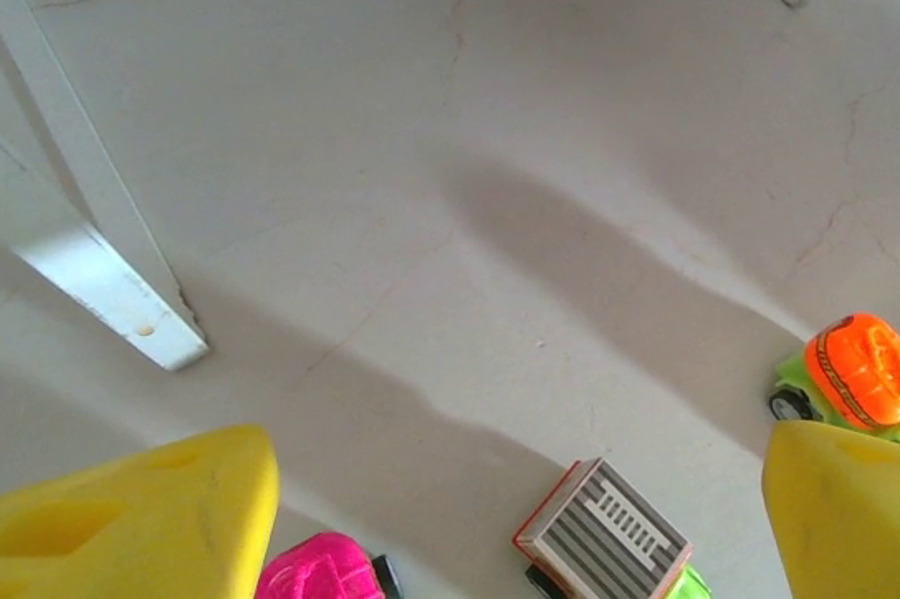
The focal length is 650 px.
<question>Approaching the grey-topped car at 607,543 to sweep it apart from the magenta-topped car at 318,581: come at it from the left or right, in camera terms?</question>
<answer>Left</answer>
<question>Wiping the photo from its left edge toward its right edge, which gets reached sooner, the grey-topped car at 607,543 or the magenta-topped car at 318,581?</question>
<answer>The magenta-topped car</answer>
